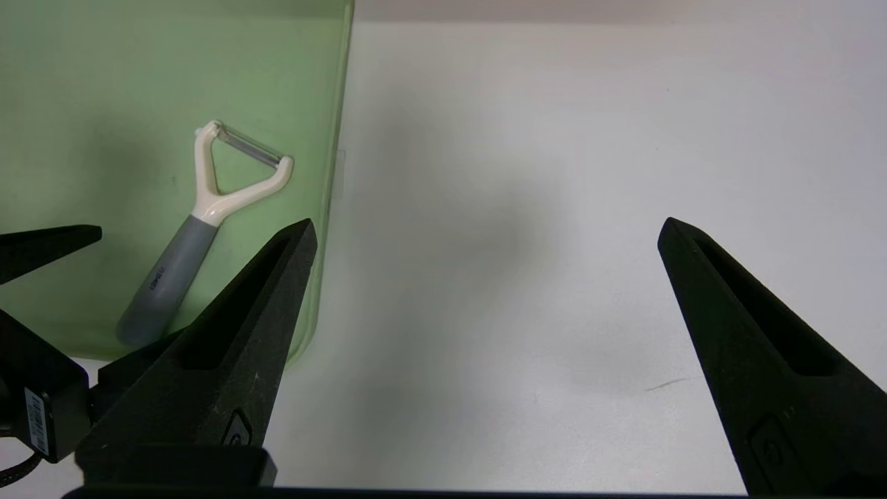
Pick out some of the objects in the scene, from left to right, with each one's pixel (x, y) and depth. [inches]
- green tray: [102, 102]; 11.8 in
- white and gray peeler: [155, 303]; 10.2 in

